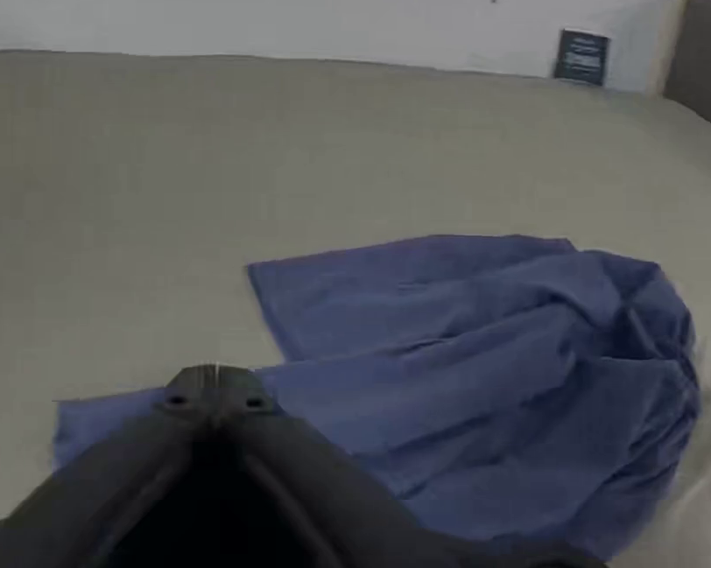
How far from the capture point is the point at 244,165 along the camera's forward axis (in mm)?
638

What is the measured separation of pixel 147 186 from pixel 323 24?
0.67 meters

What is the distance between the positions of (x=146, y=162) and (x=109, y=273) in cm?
23.2

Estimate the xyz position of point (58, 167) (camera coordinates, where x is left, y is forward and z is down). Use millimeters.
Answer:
(386, 553, -142)

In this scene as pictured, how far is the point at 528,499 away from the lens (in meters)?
0.33

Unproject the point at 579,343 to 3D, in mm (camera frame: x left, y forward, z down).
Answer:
(-204, 436, 61)

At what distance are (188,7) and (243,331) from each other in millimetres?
850

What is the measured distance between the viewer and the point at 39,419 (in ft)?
1.00

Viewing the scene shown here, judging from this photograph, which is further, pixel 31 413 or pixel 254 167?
pixel 254 167

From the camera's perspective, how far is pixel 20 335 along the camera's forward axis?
0.35 m

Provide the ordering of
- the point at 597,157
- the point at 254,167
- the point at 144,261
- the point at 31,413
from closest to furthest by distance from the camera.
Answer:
the point at 31,413
the point at 144,261
the point at 254,167
the point at 597,157

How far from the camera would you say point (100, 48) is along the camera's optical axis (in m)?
0.93

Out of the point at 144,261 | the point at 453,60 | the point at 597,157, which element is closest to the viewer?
the point at 144,261

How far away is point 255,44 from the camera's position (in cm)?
100.0

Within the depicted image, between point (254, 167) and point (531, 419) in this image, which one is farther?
point (254, 167)

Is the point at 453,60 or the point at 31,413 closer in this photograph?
the point at 31,413

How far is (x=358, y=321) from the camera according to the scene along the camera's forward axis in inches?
17.33

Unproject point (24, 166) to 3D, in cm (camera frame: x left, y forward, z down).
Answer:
(43.3, 53.7, -14.1)

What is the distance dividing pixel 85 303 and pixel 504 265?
419 mm

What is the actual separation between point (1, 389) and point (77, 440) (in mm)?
80

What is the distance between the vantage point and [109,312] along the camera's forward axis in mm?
397

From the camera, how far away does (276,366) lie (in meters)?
0.37

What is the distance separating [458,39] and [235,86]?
0.56m
